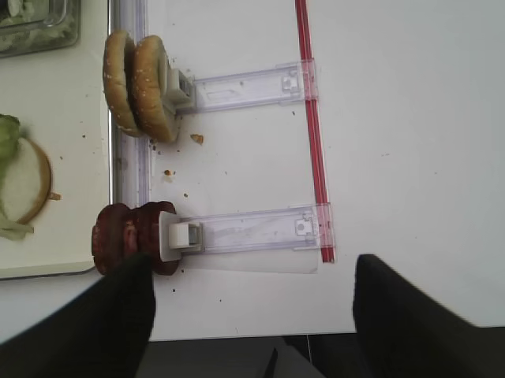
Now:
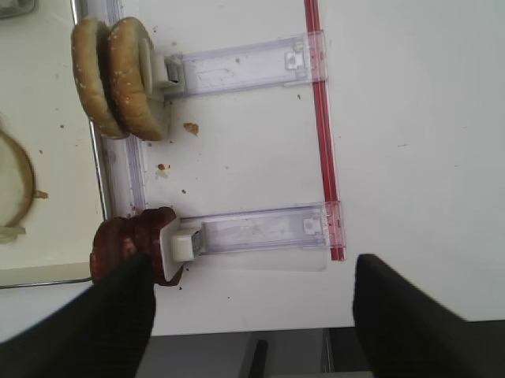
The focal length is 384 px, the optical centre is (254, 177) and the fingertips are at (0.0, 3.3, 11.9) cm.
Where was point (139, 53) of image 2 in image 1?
[158, 60]
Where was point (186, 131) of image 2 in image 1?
[192, 141]
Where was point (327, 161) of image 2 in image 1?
[317, 168]
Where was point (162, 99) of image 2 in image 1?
[173, 112]
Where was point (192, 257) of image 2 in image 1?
[188, 245]
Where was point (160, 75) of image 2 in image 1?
[174, 84]
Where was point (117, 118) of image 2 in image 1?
[133, 111]
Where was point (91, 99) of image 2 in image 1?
[115, 88]
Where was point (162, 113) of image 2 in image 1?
[172, 123]
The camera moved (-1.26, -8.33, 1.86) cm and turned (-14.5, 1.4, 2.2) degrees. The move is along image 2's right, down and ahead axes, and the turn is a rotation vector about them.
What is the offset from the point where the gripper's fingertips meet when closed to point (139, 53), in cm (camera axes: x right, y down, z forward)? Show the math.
In image 1: (158, 60)
Lens distortion: small
Corrected for the turn = (158, 60) rotated by (14.5, -1.4, -2.2) degrees = (129, -54)
Parallax in y = -54 − 53 = -107 px
Pixels from centre = -54 − 177 = -231 px
Depth = (focal length × move down − pixels from centre × move ahead) ÷ parallax = (384 × (-8.33) − (-231) × 1.86) ÷ (-107) = (-3198.72 − (-429.66)) ÷ (-107) = -2769.06 ÷ (-107) = 25.9 cm
Right of the camera = (x − centre x) × depth ÷ focal length = (139 − 254) × 25.9 ÷ 384 = -7.8 cm
Down from the camera = (y − centre y) × depth ÷ focal length = (53 − 177) × 25.9 ÷ 384 = -8.4 cm
Offset = (right, down, depth) − fingertips = (-7.8, -8.4, 25.9) − (0.0, 3.3, 11.9) = (-7.8, -11.7, 14.0) cm
Between the fingers? no
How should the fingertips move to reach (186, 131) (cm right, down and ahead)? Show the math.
In image 1: (192, 141)
Lens distortion: small
Corrected for the turn = (192, 141) rotated by (14.5, -1.4, -2.2) degrees = (175, 41)
Parallax in y = 41 − 131 = -90 px
Pixels from centre = 41 − 177 = -136 px
Depth = (focal length × move down − pixels from centre × move ahead) ÷ parallax = (384 × (-8.33) − (-136) × 1.86) ÷ (-90) = (-3198.72 − (-252.96)) ÷ (-90) = -2945.76 ÷ (-90) = 32.7 cm
Right of the camera = (x − centre x) × depth ÷ focal length = (186 − 254) × 32.7 ÷ 384 = -5.8 cm
Down from the camera = (y − centre y) × depth ÷ focal length = (131 − 177) × 32.7 ÷ 384 = -3.9 cm
Offset = (right, down, depth) − fingertips = (-5.8, -3.9, 32.7) − (0.0, 3.3, 11.9) = (-5.8, -7.2, 20.8) cm
Between the fingers? no
